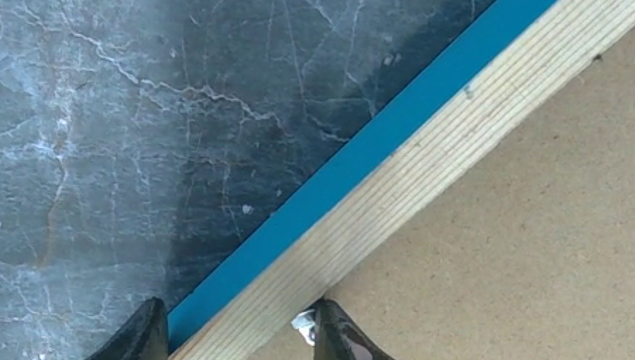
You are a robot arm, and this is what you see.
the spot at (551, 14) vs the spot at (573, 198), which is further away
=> the spot at (573, 198)
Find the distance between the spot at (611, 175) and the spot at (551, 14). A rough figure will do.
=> 5 cm
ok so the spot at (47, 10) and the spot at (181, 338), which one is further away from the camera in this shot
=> the spot at (181, 338)
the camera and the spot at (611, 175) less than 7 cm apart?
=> no
